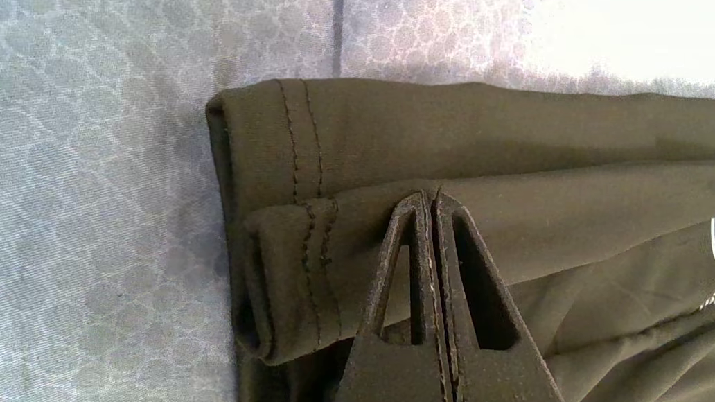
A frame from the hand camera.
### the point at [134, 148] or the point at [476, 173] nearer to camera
The point at [134, 148]

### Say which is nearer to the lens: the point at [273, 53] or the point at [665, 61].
The point at [273, 53]

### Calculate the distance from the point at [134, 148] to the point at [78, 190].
0.6 in

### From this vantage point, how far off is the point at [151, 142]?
4.3 in

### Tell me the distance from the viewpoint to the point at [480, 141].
6.1 in

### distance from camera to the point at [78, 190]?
4.1 in

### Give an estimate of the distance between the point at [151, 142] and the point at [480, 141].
4.0 in

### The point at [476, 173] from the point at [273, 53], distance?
3.1 in

